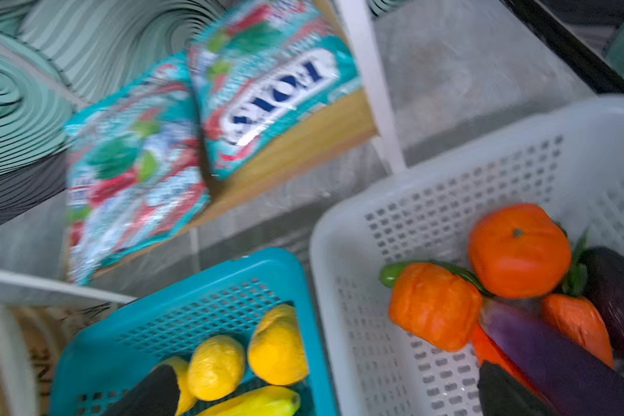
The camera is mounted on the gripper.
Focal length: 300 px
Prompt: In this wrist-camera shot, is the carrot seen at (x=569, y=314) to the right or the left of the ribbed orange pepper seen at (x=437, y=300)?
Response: Right

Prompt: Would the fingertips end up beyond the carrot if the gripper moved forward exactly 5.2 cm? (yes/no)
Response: No

